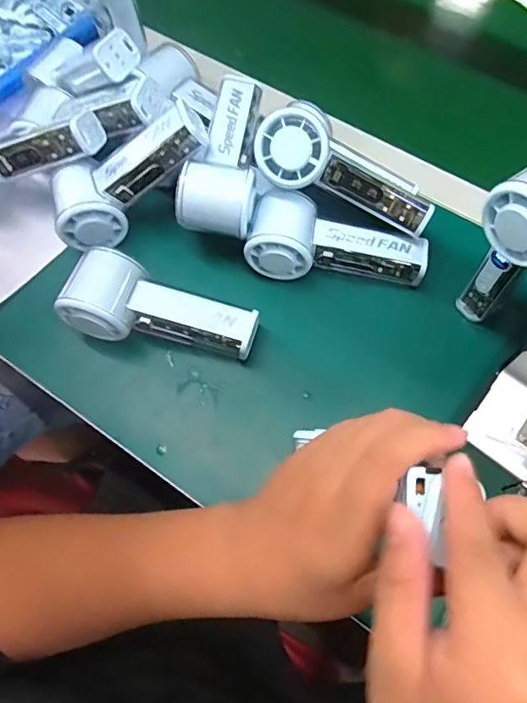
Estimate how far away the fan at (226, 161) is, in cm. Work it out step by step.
Edge pixels: (235, 76), (209, 232)
Actual span ≈ 14.2 cm
Span in pixels = √((235 - 209)² + (232 - 76)²) = 158 px
Focal length ≈ 480 px
Depth = focal length · actual span / span in pixels = 480 · 14.2 / 158 = 43.1 cm
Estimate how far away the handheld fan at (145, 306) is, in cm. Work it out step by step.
Edge pixels: (67, 278), (248, 356)
Actual span ≈ 16.3 cm
Span in pixels = √((248 - 67)² + (356 - 278)²) = 197 px
Depth = focal length · actual span / span in pixels = 480 · 16.3 / 197 = 39.7 cm
